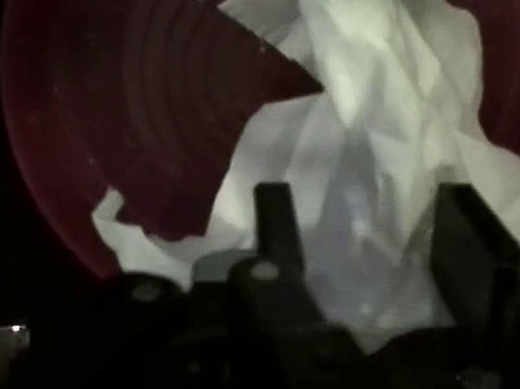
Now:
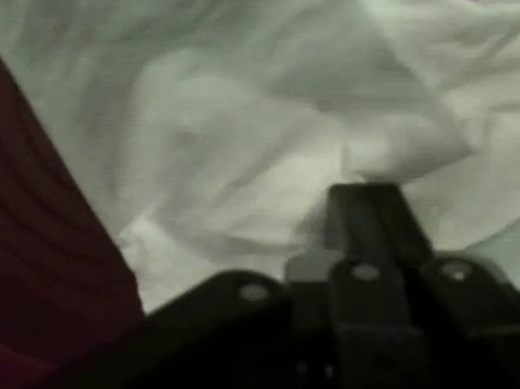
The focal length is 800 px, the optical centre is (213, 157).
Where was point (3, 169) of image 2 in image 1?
[194, 125]
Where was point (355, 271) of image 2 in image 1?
on the gripper
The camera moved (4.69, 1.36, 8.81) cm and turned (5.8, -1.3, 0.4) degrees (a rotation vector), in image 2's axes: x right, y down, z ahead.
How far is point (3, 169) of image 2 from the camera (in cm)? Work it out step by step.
In image 1: (194, 125)
Lens distortion: small
Corrected for the turn = (194, 125) rotated by (-5.8, 1.3, -0.4) degrees = (212, 206)
Parallax in x = 212 − 3 = 209 px
Pixels from centre = 212 − 213 = -1 px
Depth = (focal length × move right − pixels from centre × move ahead) ÷ parallax = (800 × 4.69 − (-1) × 8.81) ÷ 209 = (3752 − (-8.81)) ÷ 209 = 3760.81 ÷ 209 = 18.0 cm
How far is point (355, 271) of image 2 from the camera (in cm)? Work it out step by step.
In image 1: it moves with the camera, so can't triangulate
Estimated depth ≈ 12.7 cm
